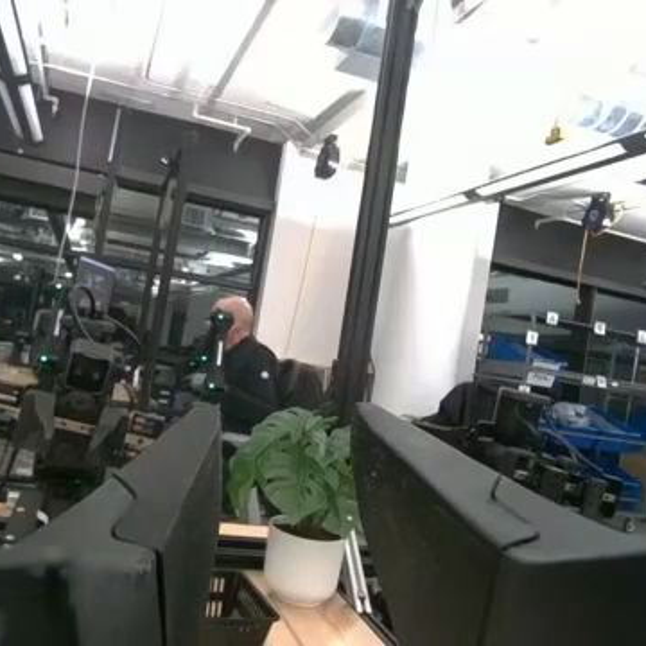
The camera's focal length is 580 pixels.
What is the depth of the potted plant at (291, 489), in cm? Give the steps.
Actual size ≈ 23.0 cm
Endpoints: (283, 411), (304, 605)
Size in pixels = sqrt((304 - 283)^2 + (605 - 411)^2) = 195 px
Depth = focal length * actual size / size in pixels = 580 * 23.0 / 195 = 68.4 cm
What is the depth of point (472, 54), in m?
3.315
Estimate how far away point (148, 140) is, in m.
4.525
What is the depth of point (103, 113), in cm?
448.4
